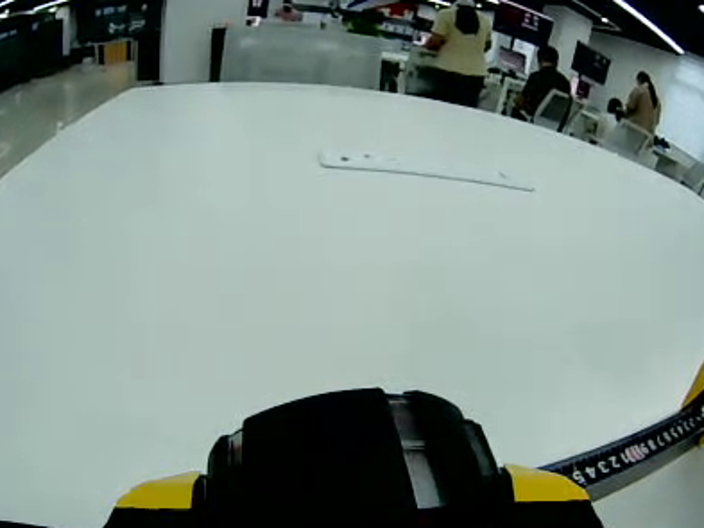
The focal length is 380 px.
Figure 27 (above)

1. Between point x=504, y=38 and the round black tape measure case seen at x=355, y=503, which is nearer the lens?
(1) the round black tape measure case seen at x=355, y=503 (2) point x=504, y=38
(1) the round black tape measure case seen at x=355, y=503
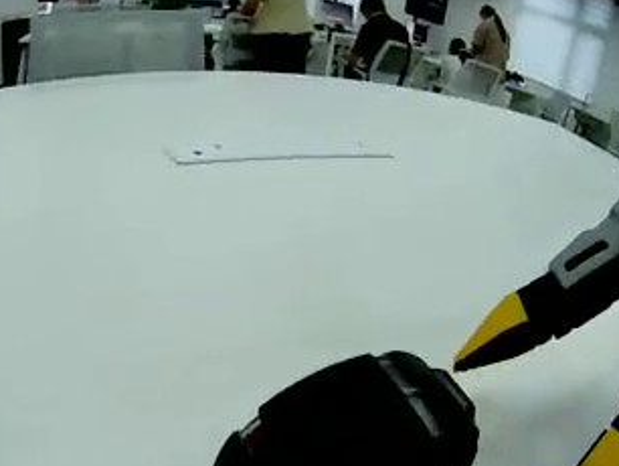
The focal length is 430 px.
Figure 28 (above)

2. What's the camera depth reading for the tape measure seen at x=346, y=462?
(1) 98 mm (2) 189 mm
(1) 98 mm
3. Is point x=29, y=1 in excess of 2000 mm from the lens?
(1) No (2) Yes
(2) Yes
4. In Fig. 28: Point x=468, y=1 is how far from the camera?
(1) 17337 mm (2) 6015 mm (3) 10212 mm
(2) 6015 mm
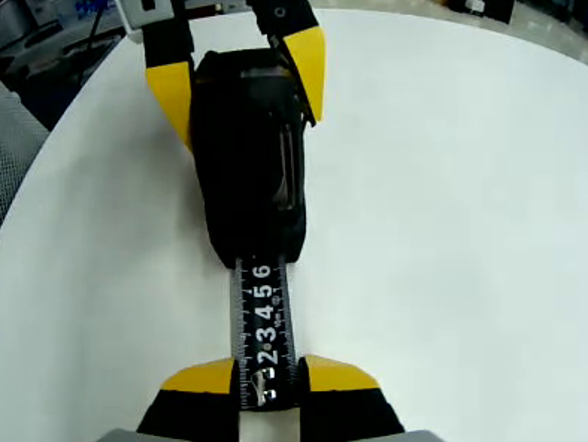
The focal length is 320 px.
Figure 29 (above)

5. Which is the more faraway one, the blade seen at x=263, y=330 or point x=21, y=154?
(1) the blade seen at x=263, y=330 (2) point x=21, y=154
(2) point x=21, y=154
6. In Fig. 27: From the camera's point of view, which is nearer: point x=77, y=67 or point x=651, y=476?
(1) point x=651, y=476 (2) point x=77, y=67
(1) point x=651, y=476
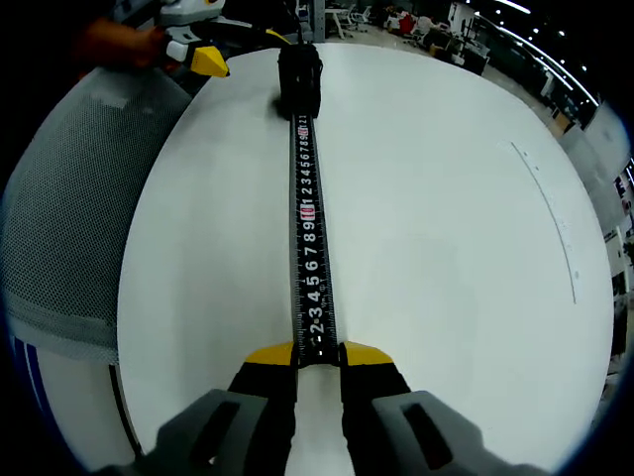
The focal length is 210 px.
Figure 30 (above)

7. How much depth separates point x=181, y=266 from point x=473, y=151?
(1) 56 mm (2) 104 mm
(1) 56 mm
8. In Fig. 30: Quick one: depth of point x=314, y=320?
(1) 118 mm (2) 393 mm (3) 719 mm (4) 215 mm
(1) 118 mm
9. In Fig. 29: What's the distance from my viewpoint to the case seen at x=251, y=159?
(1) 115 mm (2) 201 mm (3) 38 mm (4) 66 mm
(1) 115 mm
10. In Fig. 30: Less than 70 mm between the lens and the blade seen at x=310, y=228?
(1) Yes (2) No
(2) No
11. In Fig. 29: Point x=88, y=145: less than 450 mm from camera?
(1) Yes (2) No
(1) Yes
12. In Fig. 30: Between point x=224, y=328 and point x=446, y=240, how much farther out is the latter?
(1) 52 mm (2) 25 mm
(2) 25 mm
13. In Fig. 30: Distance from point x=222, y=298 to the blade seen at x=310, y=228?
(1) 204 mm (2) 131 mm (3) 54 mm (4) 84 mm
(4) 84 mm
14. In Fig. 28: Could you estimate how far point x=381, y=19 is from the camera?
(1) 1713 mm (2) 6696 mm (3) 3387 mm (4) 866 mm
(3) 3387 mm
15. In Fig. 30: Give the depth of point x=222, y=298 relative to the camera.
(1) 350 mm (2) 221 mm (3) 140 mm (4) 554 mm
(3) 140 mm
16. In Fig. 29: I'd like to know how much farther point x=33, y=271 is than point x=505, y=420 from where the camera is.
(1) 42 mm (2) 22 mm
(1) 42 mm
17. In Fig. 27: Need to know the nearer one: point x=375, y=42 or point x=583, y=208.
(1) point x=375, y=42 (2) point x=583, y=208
(2) point x=583, y=208
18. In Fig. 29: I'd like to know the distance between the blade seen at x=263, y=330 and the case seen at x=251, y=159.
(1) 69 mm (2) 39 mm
(1) 69 mm
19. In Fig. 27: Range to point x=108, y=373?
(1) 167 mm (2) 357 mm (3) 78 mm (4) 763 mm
(1) 167 mm
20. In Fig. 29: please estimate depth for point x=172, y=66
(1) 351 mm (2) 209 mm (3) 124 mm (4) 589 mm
(3) 124 mm
